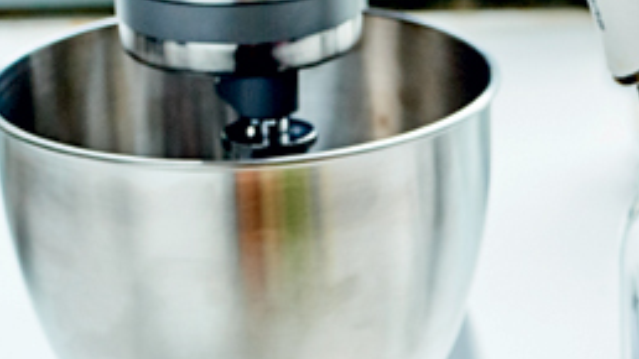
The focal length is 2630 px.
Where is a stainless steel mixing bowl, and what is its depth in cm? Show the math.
Location: (248, 241)
Endpoints: (16, 236), (476, 251)
Size in pixels = √((476 - 16)² + (251 - 236)²) = 460 px
Real size ≈ 16.3 cm
Depth = focal length × real size / size in pixels = 2630 × 16.3 / 460 = 93.2 cm
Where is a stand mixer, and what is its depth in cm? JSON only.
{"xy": [256, 169], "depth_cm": 89.3}
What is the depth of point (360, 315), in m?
0.929
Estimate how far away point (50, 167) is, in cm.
90.7
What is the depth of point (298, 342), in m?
0.923
